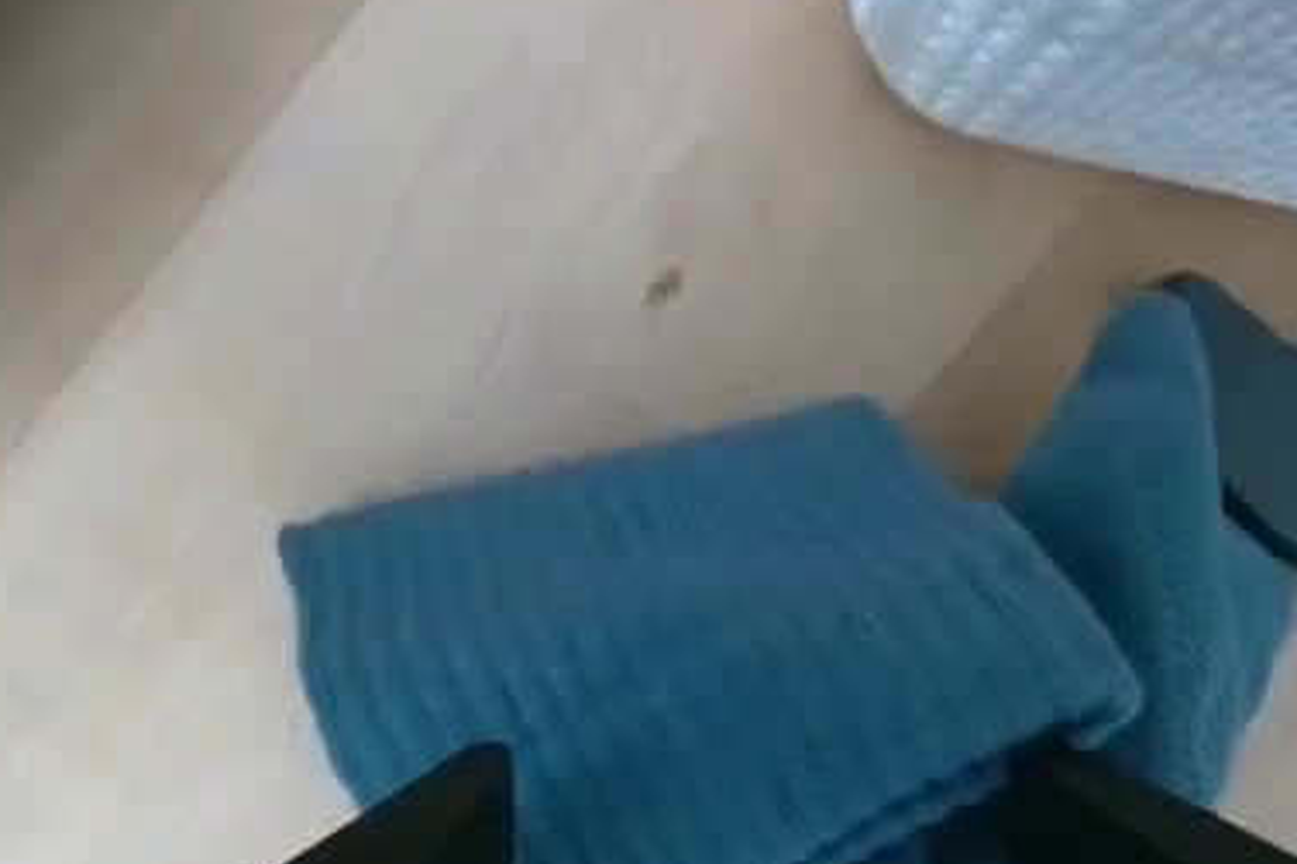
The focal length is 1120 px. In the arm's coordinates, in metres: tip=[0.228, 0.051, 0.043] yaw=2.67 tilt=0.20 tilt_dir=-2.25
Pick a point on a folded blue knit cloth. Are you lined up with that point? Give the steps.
Folded blue knit cloth: pixel (724, 697)
Going straight down, the gripper lands at: (750, 776)
Offset right in the picture: about -0.001 m
Offset up in the picture: about 0.007 m
Picture right, in the arm's axes = (cos(yaw), sin(yaw)) = (cos(2.67), sin(2.67)) = (-0.891, 0.454)
Picture up, in the arm's axes = (-sin(yaw), cos(yaw)) = (-0.454, -0.891)
Move = offset right * picture right + offset up * picture up = -0.001 * (-0.891, 0.454) + 0.007 * (-0.454, -0.891) = (-0.002, -0.007) m
Target = tip + move = (0.228, 0.051) + (-0.002, -0.007) = (0.226, 0.044) m
Length of the move = sqrt((-0.002)^2 + (-0.007)^2) = 0.007 m
Lined up (within 0.02 m)? 0.007 < 0.02, so yes
